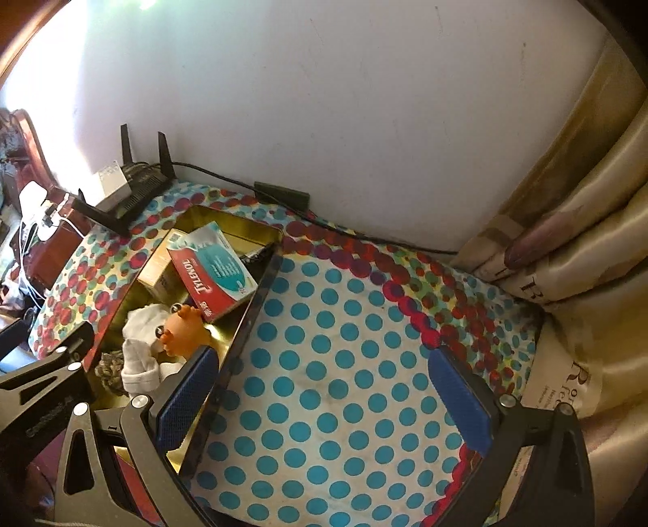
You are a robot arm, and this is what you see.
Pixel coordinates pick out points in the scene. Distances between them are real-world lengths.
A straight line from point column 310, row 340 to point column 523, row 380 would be 37.1 cm long.
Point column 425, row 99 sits 21.7 cm from the camera.
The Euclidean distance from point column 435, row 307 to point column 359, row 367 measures 15.3 cm.
